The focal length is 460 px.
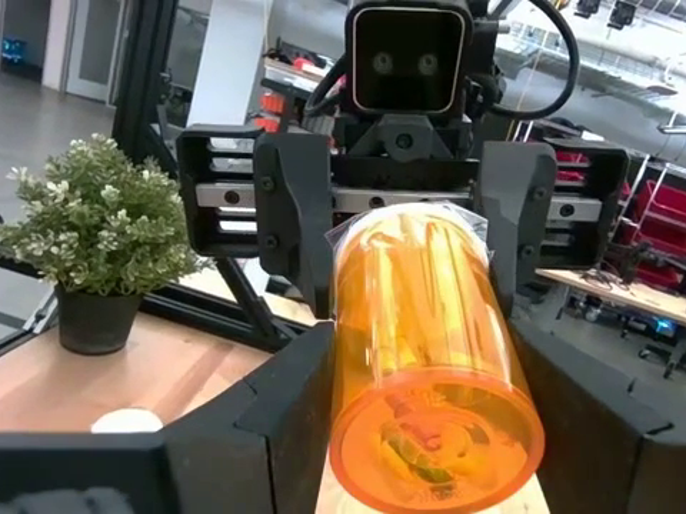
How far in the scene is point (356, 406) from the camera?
0.266 ft

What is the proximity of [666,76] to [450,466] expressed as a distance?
5.534 metres

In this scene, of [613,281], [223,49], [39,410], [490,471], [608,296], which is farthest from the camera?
[223,49]

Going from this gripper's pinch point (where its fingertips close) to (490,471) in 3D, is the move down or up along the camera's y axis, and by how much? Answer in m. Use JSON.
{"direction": "down", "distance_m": 0.022}

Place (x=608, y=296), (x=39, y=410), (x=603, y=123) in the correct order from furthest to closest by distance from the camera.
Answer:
(x=603, y=123) → (x=608, y=296) → (x=39, y=410)

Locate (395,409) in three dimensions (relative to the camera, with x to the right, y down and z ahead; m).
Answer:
(0.009, 0.027, 0.081)

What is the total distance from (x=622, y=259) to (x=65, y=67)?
18.420 ft

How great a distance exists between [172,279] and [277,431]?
437 mm

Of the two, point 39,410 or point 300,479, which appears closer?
point 300,479

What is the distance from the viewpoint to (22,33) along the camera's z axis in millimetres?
5028

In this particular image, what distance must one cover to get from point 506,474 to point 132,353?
521 millimetres

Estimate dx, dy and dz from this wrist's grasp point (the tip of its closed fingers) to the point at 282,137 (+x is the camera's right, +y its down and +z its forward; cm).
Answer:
(-4.0, -6.3, 6.4)

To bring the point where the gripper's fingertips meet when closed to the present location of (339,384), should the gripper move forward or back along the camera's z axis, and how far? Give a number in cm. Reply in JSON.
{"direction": "back", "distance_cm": 1.8}

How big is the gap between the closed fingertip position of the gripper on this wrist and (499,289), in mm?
28

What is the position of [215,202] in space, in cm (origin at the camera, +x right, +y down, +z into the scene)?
(-5.3, -2.3, 19.8)

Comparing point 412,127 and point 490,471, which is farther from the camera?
point 412,127

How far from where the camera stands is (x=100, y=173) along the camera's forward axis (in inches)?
17.43

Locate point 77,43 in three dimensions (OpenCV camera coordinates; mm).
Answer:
(-2793, -2260, 5064)

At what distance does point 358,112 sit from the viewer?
0.201 meters

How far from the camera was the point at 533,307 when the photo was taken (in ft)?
9.925

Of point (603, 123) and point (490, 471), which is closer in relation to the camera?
point (490, 471)

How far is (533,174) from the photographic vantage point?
16.7 centimetres

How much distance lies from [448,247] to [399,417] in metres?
0.046

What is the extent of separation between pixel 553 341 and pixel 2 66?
677.2 cm

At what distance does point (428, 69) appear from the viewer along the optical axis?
189mm

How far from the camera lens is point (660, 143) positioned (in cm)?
448.9

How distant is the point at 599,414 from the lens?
0.065 metres
